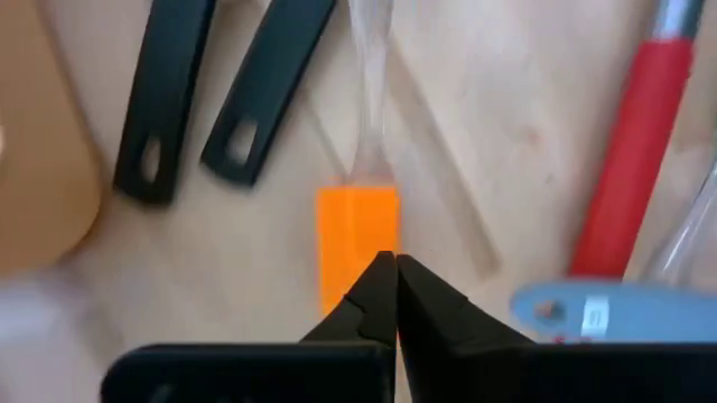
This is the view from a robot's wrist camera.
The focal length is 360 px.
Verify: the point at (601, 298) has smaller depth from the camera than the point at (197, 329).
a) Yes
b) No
a
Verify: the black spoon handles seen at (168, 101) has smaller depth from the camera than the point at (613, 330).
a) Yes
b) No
b
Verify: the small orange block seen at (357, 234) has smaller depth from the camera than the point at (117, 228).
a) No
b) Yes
b
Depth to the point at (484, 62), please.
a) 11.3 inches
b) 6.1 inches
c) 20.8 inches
b
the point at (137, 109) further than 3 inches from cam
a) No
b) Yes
b
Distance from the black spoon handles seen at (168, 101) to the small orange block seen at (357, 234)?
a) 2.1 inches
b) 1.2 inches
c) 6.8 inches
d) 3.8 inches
d
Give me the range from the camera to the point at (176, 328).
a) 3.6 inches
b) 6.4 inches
b
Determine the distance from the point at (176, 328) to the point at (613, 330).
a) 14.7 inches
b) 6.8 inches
b
